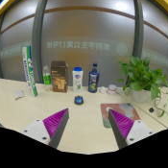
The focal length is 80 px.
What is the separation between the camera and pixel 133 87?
17.26 inches

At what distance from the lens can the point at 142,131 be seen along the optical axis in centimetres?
6.8

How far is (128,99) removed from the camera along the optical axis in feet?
2.025

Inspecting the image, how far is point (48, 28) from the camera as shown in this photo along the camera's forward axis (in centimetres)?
60.8

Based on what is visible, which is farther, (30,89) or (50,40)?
(50,40)

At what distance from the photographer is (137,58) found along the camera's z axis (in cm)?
54.9

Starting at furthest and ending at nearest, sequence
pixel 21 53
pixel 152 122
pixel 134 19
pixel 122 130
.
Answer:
pixel 21 53, pixel 134 19, pixel 152 122, pixel 122 130

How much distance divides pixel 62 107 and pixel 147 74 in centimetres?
59.5

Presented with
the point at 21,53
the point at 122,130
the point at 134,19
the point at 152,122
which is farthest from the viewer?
the point at 21,53

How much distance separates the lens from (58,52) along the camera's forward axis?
2.384ft

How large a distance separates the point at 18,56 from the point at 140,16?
4.562ft

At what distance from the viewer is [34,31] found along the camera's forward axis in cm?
54.7

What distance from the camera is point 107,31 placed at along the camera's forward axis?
624mm

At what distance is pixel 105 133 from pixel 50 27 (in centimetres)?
91.5

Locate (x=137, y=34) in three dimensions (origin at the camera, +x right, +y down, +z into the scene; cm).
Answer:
(50.5, -45.7, 56.8)

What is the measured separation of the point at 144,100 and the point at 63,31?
3.003ft

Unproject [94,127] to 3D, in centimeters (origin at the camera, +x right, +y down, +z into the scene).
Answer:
(5.2, 22.9, 39.9)

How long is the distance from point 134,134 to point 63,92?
64.6cm

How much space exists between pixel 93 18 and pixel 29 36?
2.219 ft

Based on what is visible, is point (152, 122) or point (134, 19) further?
point (134, 19)

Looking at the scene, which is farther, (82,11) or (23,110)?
(82,11)

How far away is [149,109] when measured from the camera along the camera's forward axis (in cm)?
47.2

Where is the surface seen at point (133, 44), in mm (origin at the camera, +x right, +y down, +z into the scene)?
(484, -386, 663)
